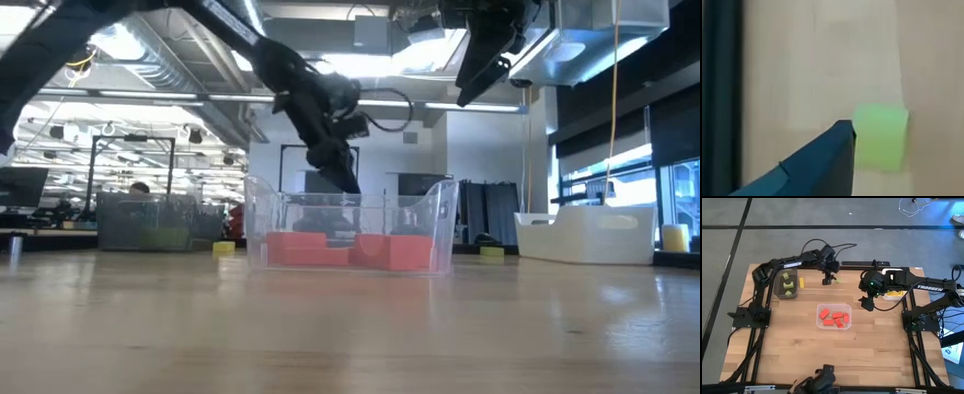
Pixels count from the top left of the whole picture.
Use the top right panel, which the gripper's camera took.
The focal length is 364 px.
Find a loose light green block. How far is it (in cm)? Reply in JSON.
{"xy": [881, 137], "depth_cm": 20.5}
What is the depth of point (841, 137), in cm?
9.1
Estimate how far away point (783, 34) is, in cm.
23.7
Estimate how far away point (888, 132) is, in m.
0.20
